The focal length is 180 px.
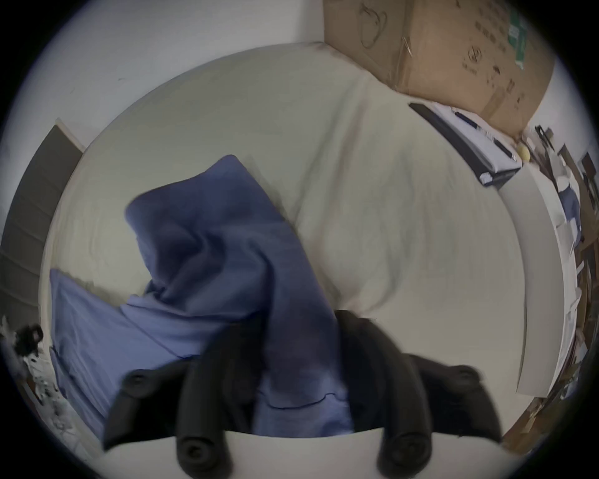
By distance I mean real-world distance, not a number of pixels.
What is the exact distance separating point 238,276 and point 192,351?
59mm

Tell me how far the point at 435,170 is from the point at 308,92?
19.0 centimetres

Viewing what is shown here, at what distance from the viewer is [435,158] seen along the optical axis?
14.0cm

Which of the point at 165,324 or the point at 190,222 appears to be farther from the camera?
the point at 190,222

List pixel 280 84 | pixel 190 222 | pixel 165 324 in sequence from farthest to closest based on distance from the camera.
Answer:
1. pixel 280 84
2. pixel 190 222
3. pixel 165 324

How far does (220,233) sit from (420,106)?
12.64 inches

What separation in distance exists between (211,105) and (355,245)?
282 mm

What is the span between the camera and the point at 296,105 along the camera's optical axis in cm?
17.6

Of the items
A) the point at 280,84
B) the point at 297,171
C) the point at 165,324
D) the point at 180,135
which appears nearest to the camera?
the point at 165,324

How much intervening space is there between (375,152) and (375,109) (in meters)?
0.090

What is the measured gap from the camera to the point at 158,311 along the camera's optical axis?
0.294 feet

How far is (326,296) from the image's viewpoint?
0.339 ft

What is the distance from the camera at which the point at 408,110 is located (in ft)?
0.571

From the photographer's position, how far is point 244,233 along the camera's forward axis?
0.356 feet

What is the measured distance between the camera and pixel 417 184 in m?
0.128

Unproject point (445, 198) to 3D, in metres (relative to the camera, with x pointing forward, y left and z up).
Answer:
(0.122, -0.132, 0.037)

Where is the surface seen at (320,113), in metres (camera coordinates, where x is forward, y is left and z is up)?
(0.166, -0.024, 0.142)

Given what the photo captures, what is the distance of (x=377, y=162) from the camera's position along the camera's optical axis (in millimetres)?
137

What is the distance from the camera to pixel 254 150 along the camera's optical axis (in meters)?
0.150

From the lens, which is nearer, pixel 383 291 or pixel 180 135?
pixel 383 291

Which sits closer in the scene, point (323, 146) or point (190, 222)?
point (190, 222)

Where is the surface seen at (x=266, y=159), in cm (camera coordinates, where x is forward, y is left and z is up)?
(14.4, 2.9, 7.0)

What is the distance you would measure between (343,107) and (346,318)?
0.719 feet
